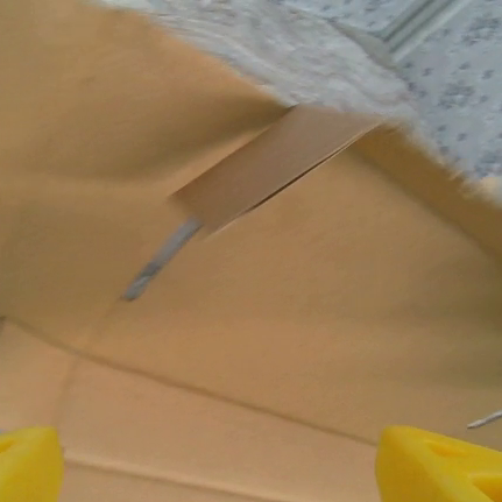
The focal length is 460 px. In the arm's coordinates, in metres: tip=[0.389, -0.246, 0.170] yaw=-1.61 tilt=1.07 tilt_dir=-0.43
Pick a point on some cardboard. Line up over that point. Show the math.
Cardboard: pixel (299, 292)
Where the gripper would land: (28, 492)
Error right in the picture ~ 0.089 m
Error up in the picture ~ 0.087 m
Picture right, in the arm's axes = (cos(yaw), sin(yaw)) = (cos(-1.61), sin(-1.61)) = (-0.039, -0.999)
Picture up, in the arm's axes = (-sin(yaw), cos(yaw)) = (0.999, -0.039)
Move = error right * picture right + error up * picture up = 0.089 * (-0.039, -0.999) + 0.087 * (0.999, -0.039) = (0.083, -0.092) m
Target = tip + move = (0.389, -0.246) + (0.083, -0.092) = (0.472, -0.338) m
Length of the move = sqrt(0.083**2 + (-0.092)**2) = 0.124 m
Lined up to begin with (within 0.02 m)? 0.124 >= 0.02, so no
